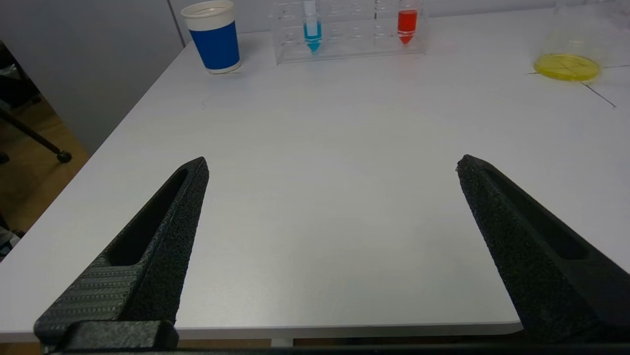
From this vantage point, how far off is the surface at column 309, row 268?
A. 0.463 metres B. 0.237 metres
B
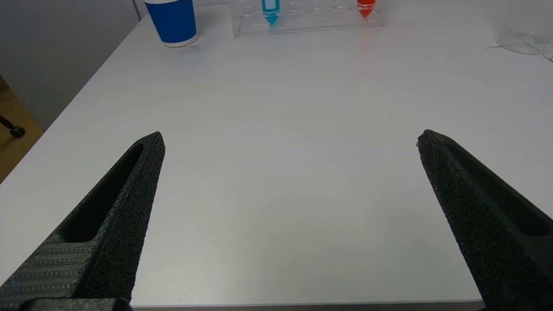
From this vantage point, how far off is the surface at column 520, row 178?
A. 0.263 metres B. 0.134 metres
A
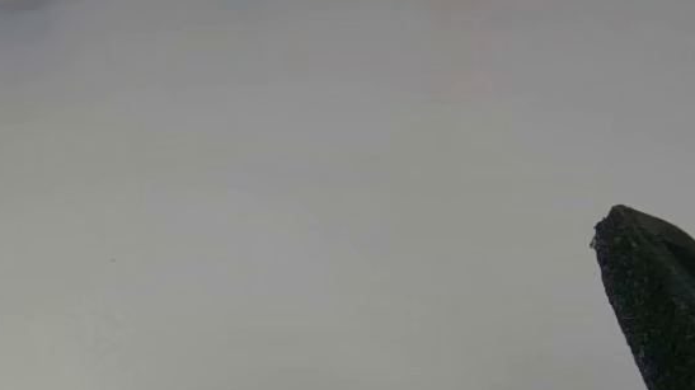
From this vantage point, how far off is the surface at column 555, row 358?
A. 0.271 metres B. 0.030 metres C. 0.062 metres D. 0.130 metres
A
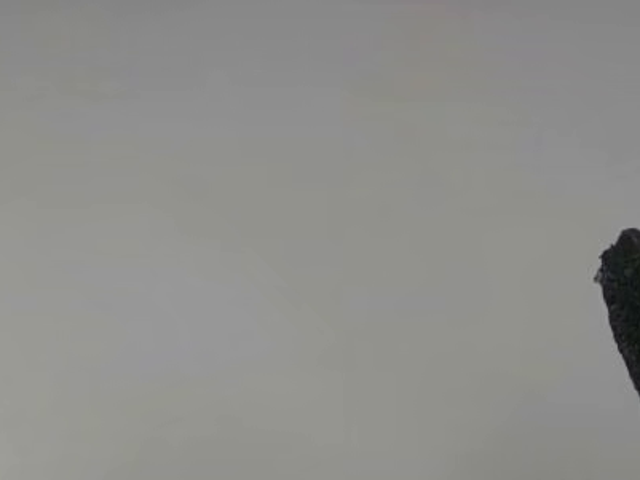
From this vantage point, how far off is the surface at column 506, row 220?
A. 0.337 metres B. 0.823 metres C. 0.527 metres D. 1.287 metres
A
